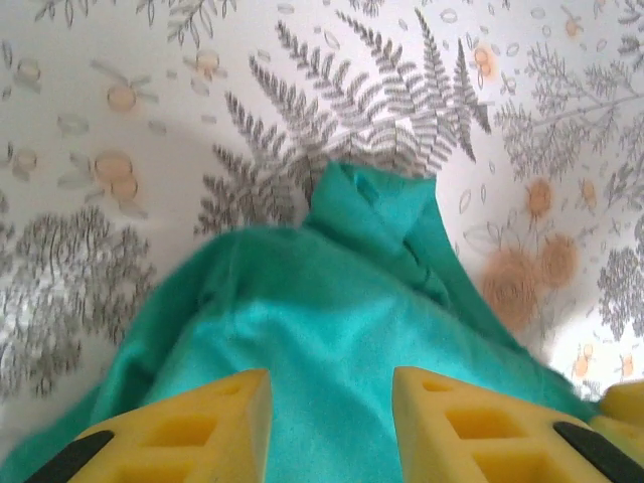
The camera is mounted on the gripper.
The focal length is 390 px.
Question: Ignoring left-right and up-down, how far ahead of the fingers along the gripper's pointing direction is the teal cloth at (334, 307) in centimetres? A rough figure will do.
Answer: 4 cm.

